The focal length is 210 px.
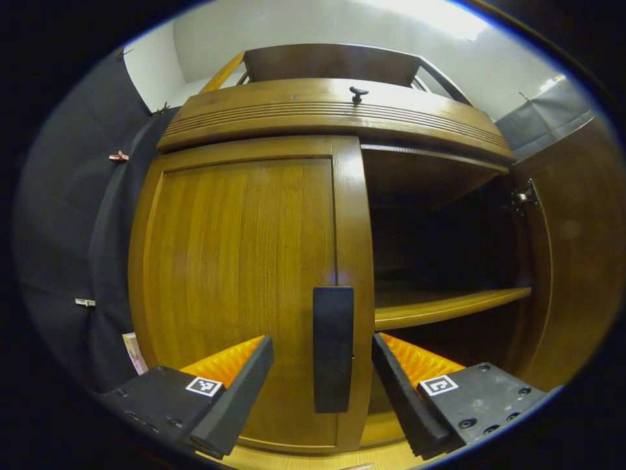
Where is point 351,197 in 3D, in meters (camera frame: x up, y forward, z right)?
(0.039, 0.183, 0.034)

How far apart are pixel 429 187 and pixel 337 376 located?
38.0cm

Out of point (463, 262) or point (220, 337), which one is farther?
point (463, 262)

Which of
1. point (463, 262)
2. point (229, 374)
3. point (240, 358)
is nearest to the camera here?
point (229, 374)

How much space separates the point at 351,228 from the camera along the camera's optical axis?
0.18 m

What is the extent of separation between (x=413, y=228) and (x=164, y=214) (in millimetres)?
578

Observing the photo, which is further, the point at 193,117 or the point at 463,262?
the point at 463,262

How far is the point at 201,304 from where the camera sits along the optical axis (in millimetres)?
161

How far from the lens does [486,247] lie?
0.974 ft

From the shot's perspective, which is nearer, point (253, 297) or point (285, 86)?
point (253, 297)

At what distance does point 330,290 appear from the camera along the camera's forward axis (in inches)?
5.25

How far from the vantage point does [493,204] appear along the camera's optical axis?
270 millimetres

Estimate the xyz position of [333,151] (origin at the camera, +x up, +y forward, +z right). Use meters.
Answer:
(0.097, 0.197, 0.020)

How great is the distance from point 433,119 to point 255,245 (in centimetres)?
29.8

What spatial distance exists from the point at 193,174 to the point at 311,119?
5.94 inches

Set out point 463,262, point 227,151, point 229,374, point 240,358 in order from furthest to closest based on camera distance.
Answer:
point 463,262 → point 227,151 → point 240,358 → point 229,374

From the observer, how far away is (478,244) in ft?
1.06

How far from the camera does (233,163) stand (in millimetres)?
195

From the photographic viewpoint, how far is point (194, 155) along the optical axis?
0.20m

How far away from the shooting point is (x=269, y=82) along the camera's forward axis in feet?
0.79

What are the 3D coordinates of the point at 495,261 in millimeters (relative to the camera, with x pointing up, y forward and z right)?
(-53, 268, 328)

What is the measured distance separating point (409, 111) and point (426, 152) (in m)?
0.07

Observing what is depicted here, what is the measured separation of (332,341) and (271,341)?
0.05 m
